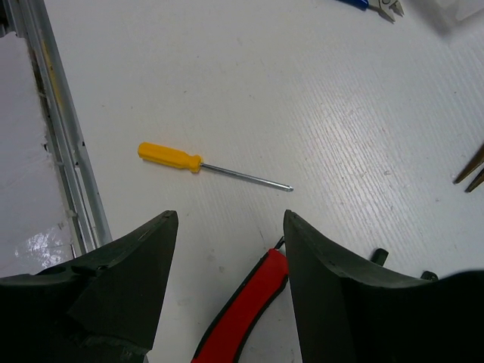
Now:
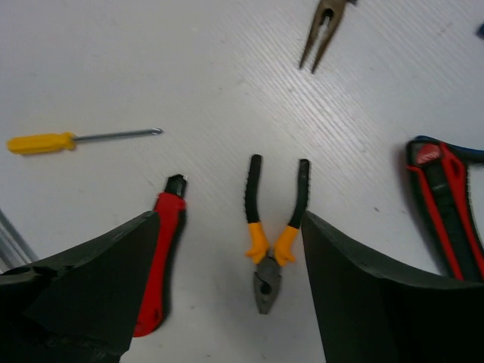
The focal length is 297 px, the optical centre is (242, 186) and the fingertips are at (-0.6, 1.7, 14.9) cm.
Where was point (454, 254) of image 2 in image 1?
out of view
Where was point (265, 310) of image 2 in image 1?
out of view
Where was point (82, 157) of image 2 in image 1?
[201, 183]
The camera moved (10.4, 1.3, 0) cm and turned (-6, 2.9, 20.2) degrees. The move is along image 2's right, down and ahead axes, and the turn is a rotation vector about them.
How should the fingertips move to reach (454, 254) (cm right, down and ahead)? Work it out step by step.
Match in image 1: out of view, so can't triangulate
Depth ≈ 22.7 cm
Right of the camera ≈ 16.5 cm
Down from the camera ≈ 5.3 cm
Offset = (right, down, depth) − fingertips = (16.5, 5.3, 22.7) − (-0.6, 1.7, 14.9) = (17.1, 3.6, 7.8) cm
Between the fingers? no
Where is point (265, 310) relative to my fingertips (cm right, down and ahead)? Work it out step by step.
Match in image 1: out of view, so can't triangulate
Depth ≈ 26.9 cm
Right of the camera = (x − centre x) × depth ÷ focal length = (265 − 242) × 26.9 ÷ 297 = 2.1 cm
Down from the camera = (y − centre y) × depth ÷ focal length = (310 − 186) × 26.9 ÷ 297 = 11.2 cm
Offset = (right, down, depth) − fingertips = (2.1, 11.2, 26.9) − (-0.6, 1.7, 14.9) = (2.7, 9.5, 12.0) cm
Between the fingers? no
